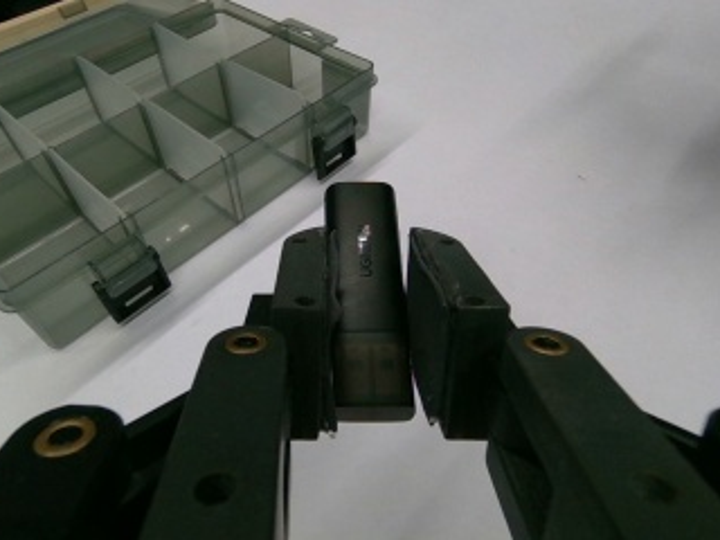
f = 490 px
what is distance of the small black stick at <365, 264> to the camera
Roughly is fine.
Around 101 millimetres.
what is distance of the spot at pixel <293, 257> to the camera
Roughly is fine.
Around 94 millimetres.
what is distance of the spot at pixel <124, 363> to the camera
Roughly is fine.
Around 183 millimetres.
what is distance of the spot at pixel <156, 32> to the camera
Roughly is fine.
Around 272 millimetres.
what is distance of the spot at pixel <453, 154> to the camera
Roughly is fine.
Around 267 millimetres.
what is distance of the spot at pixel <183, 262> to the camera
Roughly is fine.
Around 216 millimetres.
